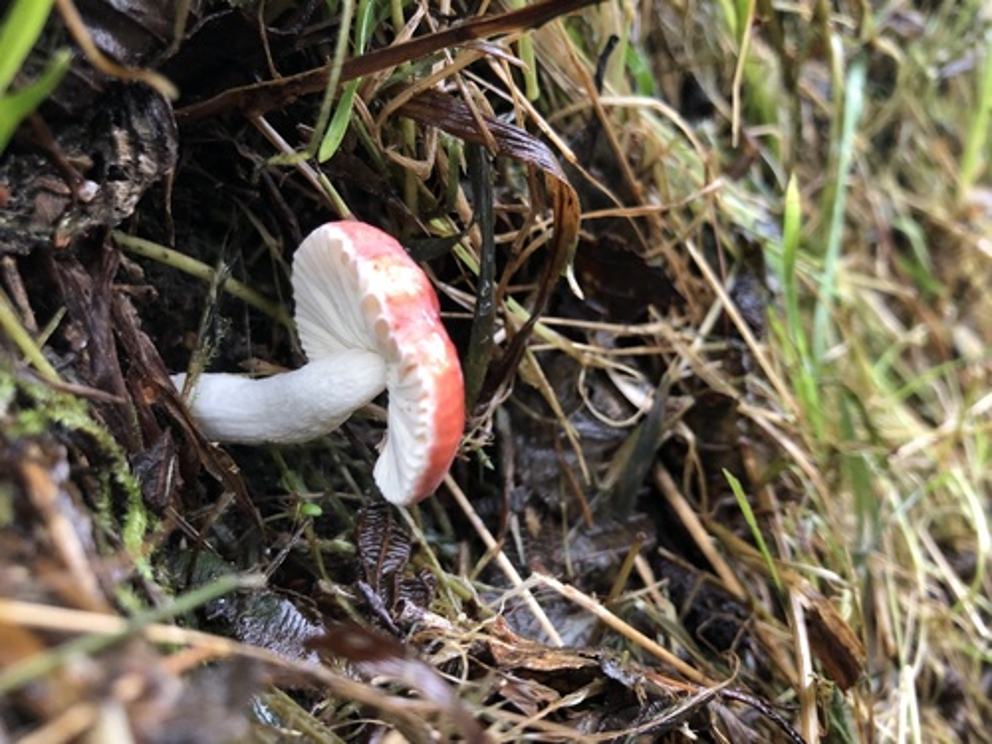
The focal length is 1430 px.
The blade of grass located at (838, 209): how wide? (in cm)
0.4 cm.
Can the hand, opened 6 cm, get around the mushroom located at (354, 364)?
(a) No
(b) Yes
(b) Yes
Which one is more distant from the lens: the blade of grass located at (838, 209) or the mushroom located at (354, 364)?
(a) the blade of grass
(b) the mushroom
(a) the blade of grass
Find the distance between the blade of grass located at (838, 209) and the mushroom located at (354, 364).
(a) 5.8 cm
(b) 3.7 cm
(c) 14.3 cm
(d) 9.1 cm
(c) 14.3 cm
